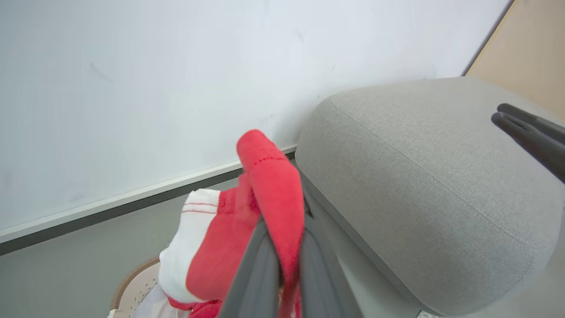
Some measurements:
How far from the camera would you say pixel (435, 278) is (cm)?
40.7 centimetres
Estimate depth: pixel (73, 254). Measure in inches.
18.9 inches
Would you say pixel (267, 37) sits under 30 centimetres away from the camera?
No
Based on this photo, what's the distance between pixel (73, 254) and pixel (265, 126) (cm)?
58.6 centimetres
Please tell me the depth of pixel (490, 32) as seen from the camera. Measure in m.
1.225 metres
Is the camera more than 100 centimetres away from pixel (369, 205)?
No
